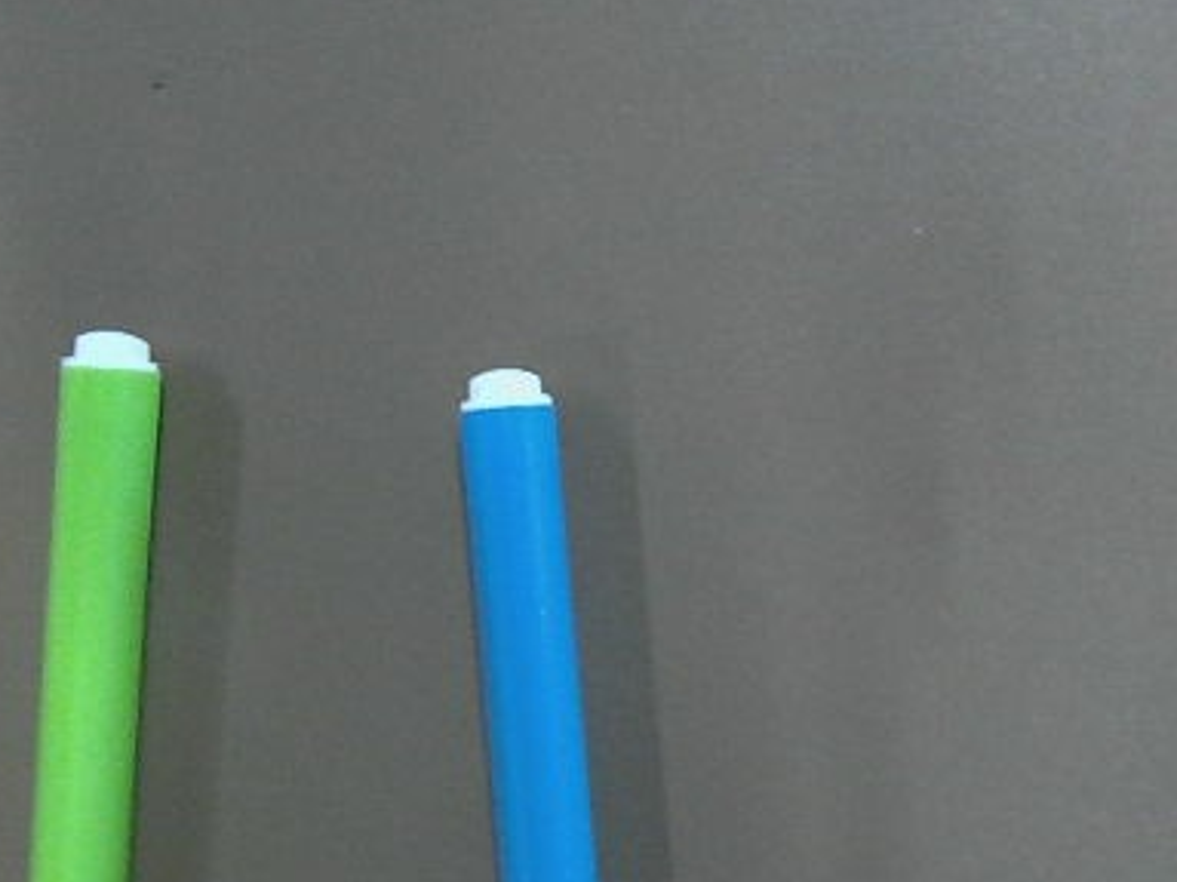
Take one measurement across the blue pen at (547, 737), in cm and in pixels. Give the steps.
Physical span: about 1.5 cm
Opposite edges: (486, 743), (581, 735)
Apparent span = sqrt((581 - 486)^2 + (743 - 735)^2) = 95 px
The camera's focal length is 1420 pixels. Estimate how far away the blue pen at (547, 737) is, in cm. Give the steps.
Depth = focal length * physical span / apparent span = 1420 * 1.5 / 95 = 22.4 cm
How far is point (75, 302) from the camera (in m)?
0.238
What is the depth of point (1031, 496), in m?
0.228
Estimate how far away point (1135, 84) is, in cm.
23.2
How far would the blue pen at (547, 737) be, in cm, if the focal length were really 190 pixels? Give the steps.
Depth = focal length * physical span / apparent span = 190 * 1.5 / 95 = 3.0 cm
